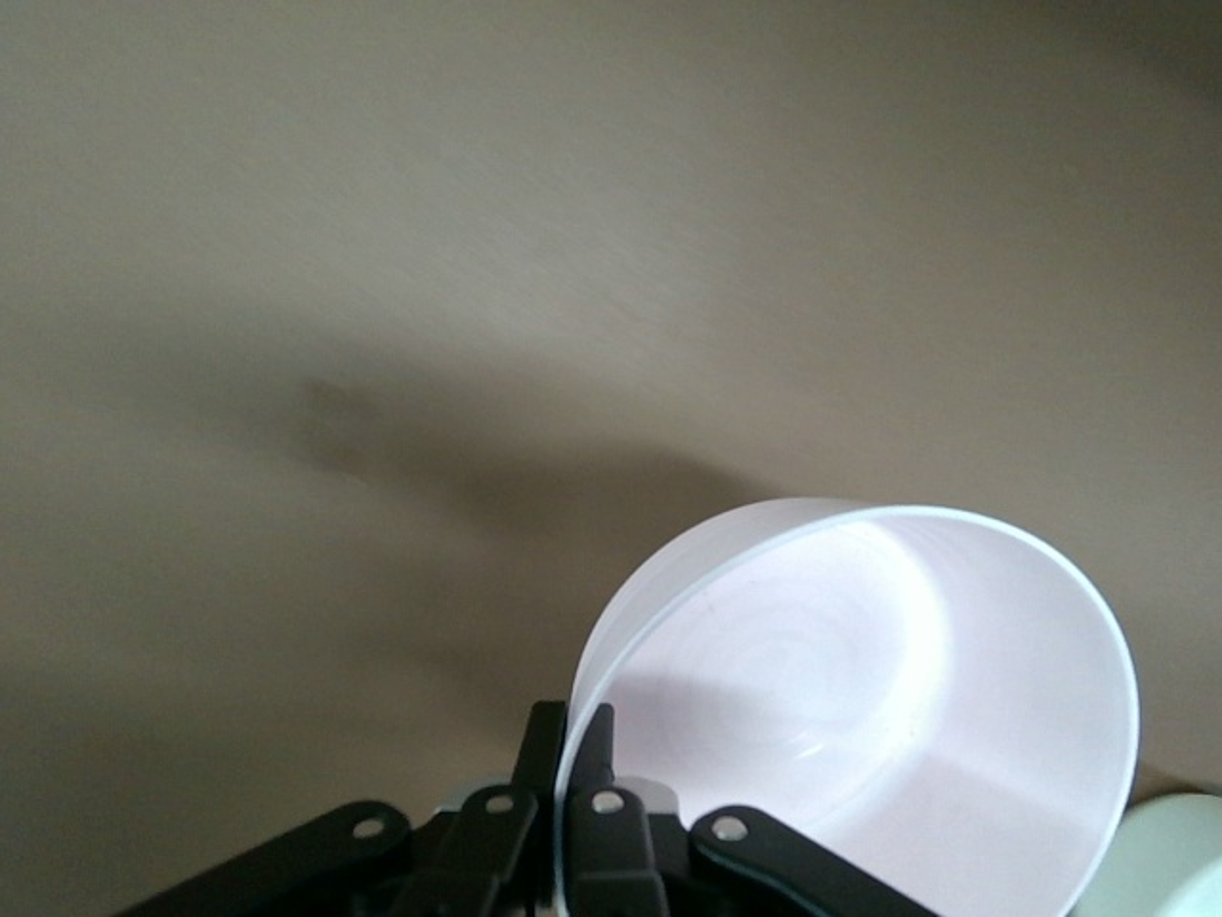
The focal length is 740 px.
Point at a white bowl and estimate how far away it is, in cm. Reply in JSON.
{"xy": [902, 679], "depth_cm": 20.0}
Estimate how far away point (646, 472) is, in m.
0.25
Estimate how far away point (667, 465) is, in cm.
25.0
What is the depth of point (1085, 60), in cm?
24.9
